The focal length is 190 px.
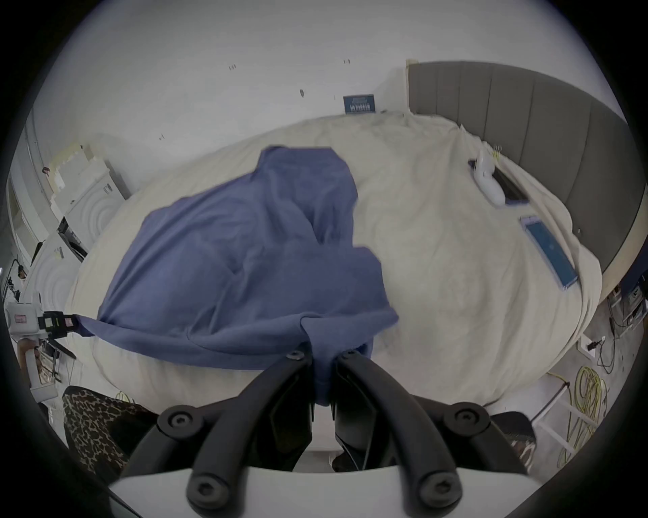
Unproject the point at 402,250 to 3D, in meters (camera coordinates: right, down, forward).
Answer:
(0.097, -0.012, 0.225)

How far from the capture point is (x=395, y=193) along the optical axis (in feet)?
0.963

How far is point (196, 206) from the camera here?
14.87 inches

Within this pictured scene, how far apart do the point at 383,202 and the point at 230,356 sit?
0.290m

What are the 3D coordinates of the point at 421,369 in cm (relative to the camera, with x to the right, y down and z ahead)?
(9.1, 10.2, 14.5)

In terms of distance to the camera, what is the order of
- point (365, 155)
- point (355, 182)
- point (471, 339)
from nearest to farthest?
point (471, 339), point (355, 182), point (365, 155)

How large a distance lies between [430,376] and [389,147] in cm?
47.7

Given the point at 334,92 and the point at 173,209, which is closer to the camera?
the point at 173,209

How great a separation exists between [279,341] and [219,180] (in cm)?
51.4

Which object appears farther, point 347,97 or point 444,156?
point 347,97

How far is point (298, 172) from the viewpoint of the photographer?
1.181 ft

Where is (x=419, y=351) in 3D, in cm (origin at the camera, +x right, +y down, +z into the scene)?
(9.0, 8.7, 15.5)

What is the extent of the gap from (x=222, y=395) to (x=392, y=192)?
0.374 meters

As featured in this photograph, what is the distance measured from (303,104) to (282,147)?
74.1cm

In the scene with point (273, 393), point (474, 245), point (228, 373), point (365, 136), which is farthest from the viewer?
point (365, 136)

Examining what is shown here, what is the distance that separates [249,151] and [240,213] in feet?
1.485

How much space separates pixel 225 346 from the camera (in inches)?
5.88

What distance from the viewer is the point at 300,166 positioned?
0.370 m

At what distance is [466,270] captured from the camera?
7.41 inches

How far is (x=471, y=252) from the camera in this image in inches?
7.88

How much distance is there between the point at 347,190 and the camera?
30.7cm

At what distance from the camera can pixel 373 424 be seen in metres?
0.052

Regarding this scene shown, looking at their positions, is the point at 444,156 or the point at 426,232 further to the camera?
the point at 444,156
